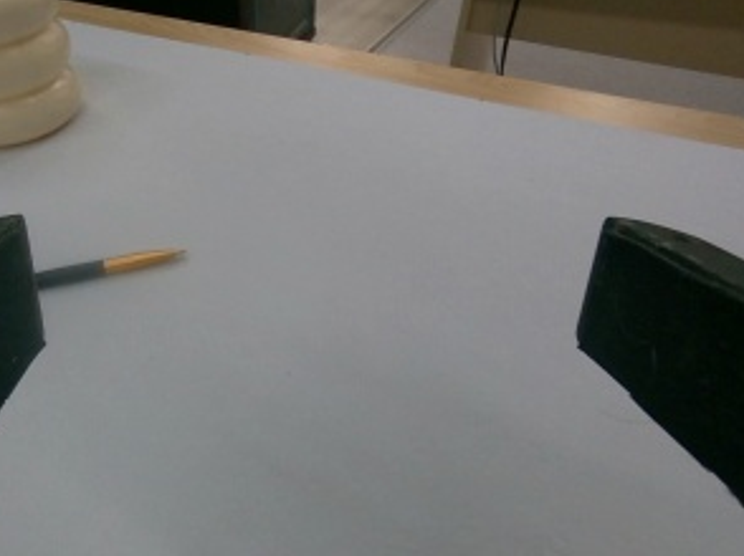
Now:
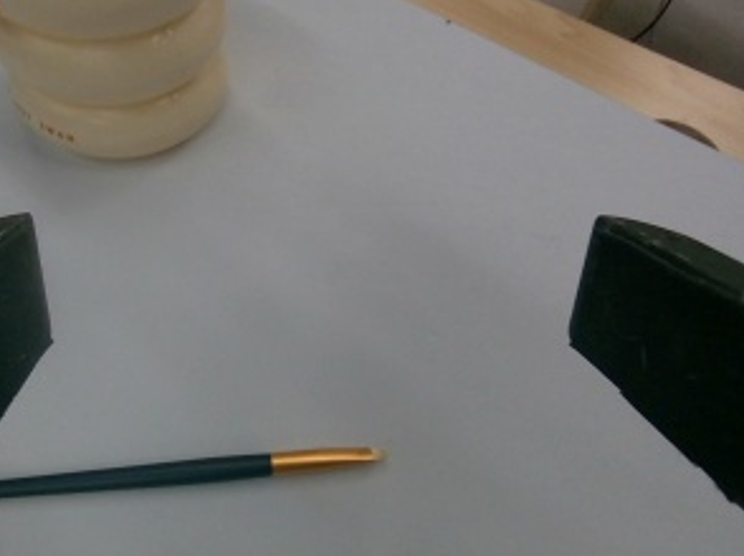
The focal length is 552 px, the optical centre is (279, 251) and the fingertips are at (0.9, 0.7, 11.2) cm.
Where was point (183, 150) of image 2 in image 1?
[52, 139]
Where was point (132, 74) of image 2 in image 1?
[2, 73]
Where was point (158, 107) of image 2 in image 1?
[26, 101]
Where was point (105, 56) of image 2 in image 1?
out of view
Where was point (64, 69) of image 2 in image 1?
out of view
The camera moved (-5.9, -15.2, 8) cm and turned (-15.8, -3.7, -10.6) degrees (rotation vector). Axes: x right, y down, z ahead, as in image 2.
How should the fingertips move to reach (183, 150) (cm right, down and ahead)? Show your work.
Match in image 1: (52, 139)
Lens distortion: small
Corrected for the turn = (52, 139) rotated by (15.8, 3.7, 10.6) degrees = (111, -70)
Parallax in y = -70 − 150 = -220 px
Pixels from centre = -70 − 251 = -321 px
Depth = (focal length × move down − pixels from centre × move ahead) / parallax = (552 × (-15.2) − (-321) × 8) / (-220) = (-8390.4 − (-2568)) / (-220) = -5822.4 / (-220) = 26.5 cm
Right of the camera = (x − centre x) × depth / focal length = (183 − 279) × 26.5 / 552 = -4.6 cm
Down from the camera = (y − centre y) × depth / focal length = (150 − 251) × 26.5 / 552 = -4.8 cm
From the fingertips = (right, down, depth) − fingertips = (-4.6, -4.8, 26.5) − (0.9, 0.7, 11.2) = (-5.5, -5.5, 15.3) cm
If I closed now, would that point be between the fingertips? no
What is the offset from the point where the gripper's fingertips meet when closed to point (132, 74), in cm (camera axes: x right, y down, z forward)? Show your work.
Match in image 1: (2, 73)
Lens distortion: small
Corrected for the turn = (2, 73) rotated by (15.8, 3.7, 10.6) degrees = (63, -161)
Parallax in y = -161 − 74 = -235 px
Pixels from centre = -161 − 251 = -412 px
Depth = (focal length × move down − pixels from centre × move ahead) / parallax = (552 × (-15.2) − (-412) × 8) / (-235) = (-8390.4 − (-3296)) / (-235) = -5094.4 / (-235) = 21.7 cm
Right of the camera = (x − centre x) × depth / focal length = (132 − 279) × 21.7 / 552 = -5.8 cm
Down from the camera = (y − centre y) × depth / focal length = (74 − 251) × 21.7 / 552 = -7.0 cm
From the fingertips = (right, down, depth) − fingertips = (-5.8, -7.0, 21.7) − (0.9, 0.7, 11.2) = (-6.7, -7.7, 10.5) cm
If I closed now, would that point be between the fingertips? no
